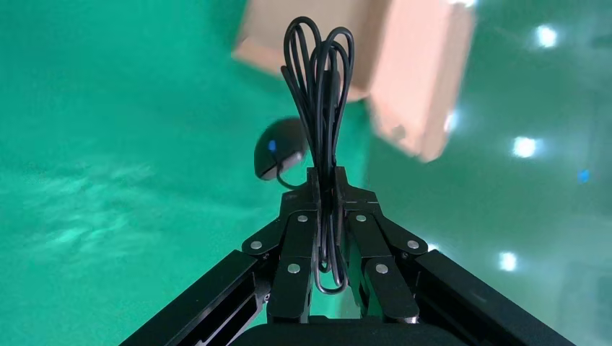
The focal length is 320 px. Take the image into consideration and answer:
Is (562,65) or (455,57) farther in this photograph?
(562,65)

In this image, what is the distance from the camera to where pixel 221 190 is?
39.8 centimetres

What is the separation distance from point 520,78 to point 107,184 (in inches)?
30.44

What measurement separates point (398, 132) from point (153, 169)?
36.7cm

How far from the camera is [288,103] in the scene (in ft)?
1.414

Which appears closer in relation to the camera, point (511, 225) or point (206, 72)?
point (206, 72)

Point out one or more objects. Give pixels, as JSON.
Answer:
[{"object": "mouse", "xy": [280, 148]}]

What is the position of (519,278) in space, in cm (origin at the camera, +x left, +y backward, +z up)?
(-47.3, -69.6, -22.8)

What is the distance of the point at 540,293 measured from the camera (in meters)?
0.737

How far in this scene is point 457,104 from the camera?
578mm

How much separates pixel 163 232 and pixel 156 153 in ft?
0.307

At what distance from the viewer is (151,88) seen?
0.356 m

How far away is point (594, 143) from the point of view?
0.813 meters

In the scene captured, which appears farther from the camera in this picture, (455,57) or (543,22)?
(543,22)

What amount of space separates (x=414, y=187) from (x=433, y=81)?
188mm

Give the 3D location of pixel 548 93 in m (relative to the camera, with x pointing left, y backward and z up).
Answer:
(-0.545, -0.708, 0.189)

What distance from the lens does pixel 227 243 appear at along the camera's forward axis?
15.92 inches

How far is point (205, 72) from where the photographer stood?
38.2cm
